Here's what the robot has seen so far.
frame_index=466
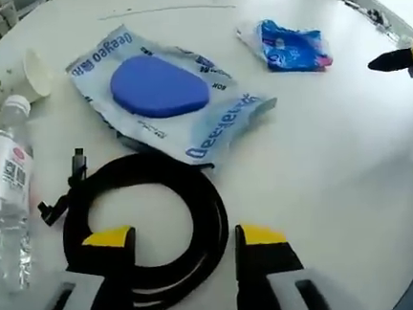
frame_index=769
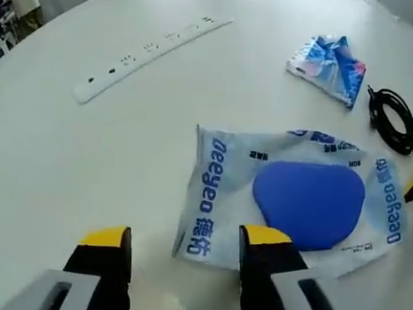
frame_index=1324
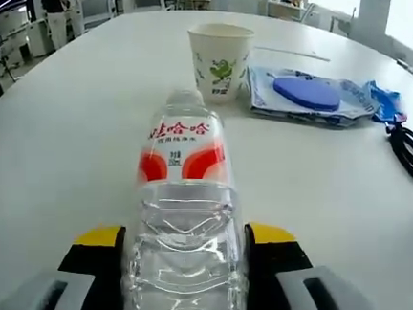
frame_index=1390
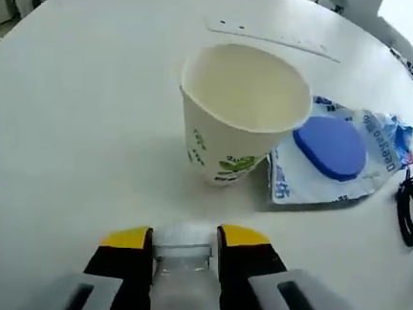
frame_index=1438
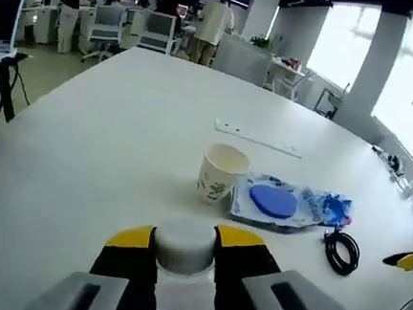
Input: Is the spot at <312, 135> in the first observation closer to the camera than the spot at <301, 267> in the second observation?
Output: Nope.
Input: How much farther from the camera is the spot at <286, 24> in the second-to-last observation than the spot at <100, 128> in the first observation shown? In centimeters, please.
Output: 19.7 cm.
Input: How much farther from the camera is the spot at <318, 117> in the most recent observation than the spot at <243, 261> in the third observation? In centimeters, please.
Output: 99.0 cm.
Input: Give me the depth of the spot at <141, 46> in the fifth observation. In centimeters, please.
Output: Roughly 229.1 cm.
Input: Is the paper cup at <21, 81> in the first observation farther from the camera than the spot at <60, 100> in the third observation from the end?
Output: Nope.
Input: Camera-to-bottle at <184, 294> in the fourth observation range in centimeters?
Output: Roughly 11.0 cm.
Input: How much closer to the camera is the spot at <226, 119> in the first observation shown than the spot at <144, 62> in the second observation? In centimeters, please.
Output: 9.8 cm.
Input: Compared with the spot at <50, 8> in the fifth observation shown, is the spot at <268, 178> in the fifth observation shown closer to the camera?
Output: Yep.
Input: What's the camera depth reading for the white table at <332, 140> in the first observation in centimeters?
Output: Roughly 17.5 cm.
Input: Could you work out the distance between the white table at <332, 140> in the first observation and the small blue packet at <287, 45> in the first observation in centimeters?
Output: Roughly 16.1 cm.
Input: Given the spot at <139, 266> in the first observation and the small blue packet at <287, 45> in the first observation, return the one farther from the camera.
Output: The small blue packet at <287, 45> in the first observation.
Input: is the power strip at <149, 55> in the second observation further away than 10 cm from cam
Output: Yep.
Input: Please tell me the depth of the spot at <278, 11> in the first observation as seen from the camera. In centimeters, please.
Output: Roughly 36.7 cm.
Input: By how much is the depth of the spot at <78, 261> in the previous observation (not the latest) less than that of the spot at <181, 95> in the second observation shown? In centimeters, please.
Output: 11.1 cm.
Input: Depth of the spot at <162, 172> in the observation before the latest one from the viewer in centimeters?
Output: Roughly 14.9 cm.
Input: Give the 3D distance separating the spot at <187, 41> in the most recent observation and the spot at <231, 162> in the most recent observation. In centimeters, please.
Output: Roughly 291.2 cm.
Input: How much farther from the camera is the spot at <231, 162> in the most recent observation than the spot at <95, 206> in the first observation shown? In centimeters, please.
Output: 19.1 cm.
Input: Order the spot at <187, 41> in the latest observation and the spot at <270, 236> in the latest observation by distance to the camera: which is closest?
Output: The spot at <270, 236> in the latest observation.
